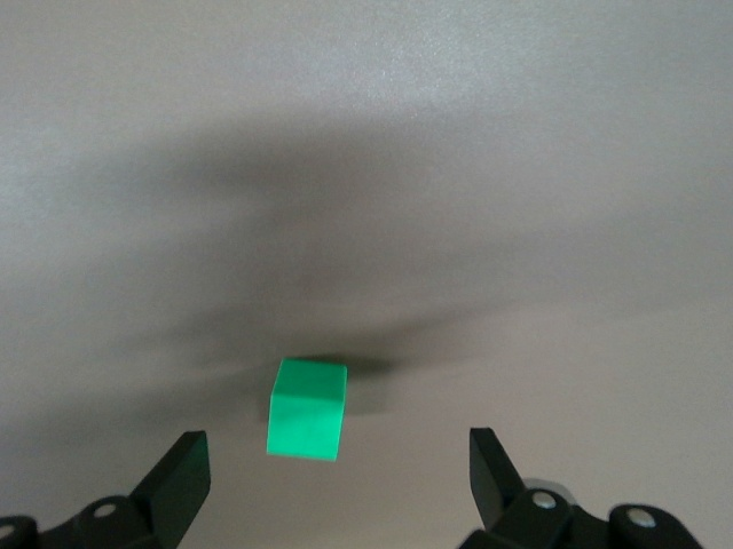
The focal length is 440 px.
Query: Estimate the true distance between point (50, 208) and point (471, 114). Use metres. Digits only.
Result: 0.208
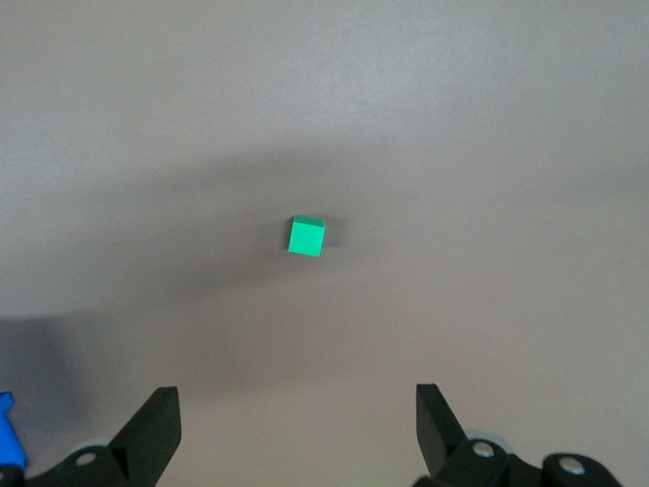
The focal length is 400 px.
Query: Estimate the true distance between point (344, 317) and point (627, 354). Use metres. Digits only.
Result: 0.398
